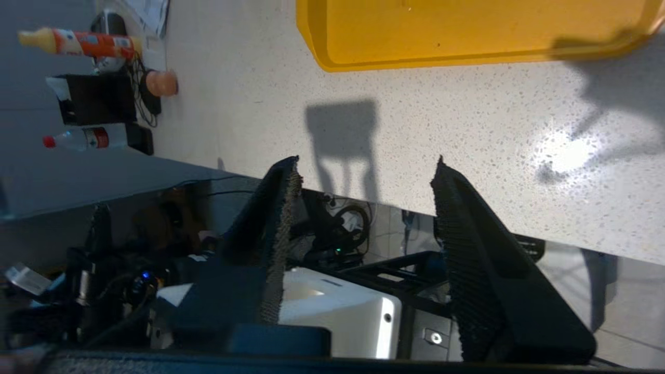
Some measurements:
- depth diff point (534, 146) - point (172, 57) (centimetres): -45.3
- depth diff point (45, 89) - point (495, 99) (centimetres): 131.9
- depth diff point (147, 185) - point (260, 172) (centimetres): 147.4
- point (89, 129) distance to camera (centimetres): 97.1
